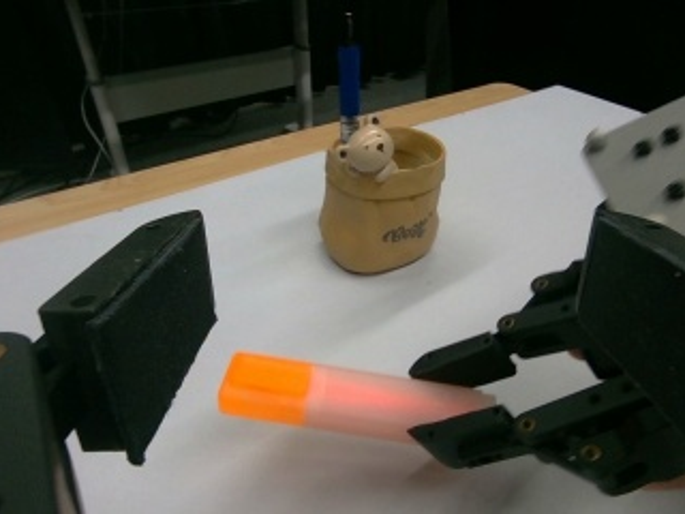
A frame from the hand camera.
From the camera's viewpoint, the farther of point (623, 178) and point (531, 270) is point (531, 270).
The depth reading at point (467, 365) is 0.19 meters.
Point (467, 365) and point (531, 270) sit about 0.16 meters from each other.
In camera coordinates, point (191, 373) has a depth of 0.26 meters.
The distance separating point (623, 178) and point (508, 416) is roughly 0.09 meters.
